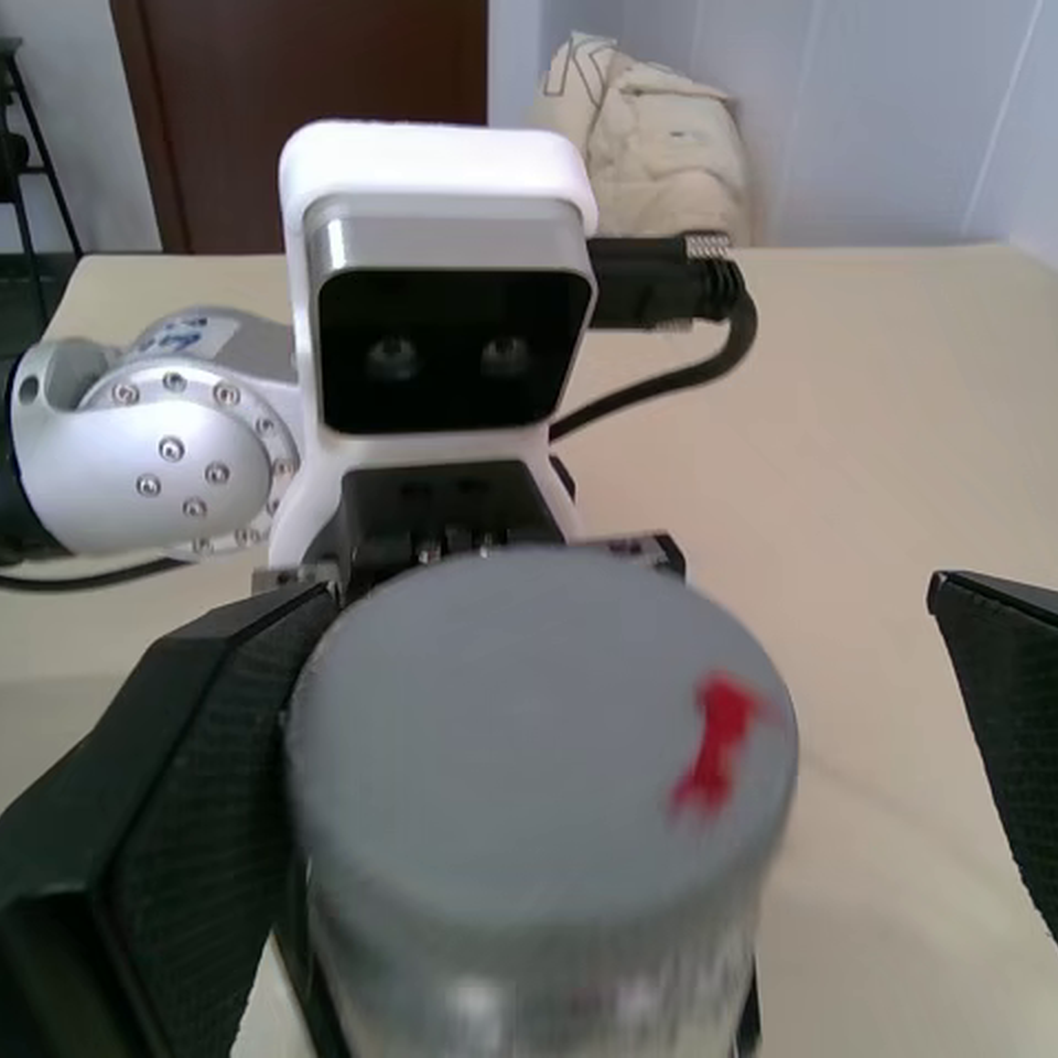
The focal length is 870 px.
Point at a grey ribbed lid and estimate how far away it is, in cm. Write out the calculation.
Position in the image: (494, 737)
Edge pixels: (292, 770), (796, 737)
Span in the image = sqrt((796 - 292)^2 + (770 - 737)^2) = 505 px
Real span: about 4.6 cm
Distance = focal length * real span / span in the image = 870 * 4.6 / 505 = 7.9 cm
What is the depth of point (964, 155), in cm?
83.8
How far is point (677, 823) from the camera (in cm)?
7.2
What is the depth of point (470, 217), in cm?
13.1
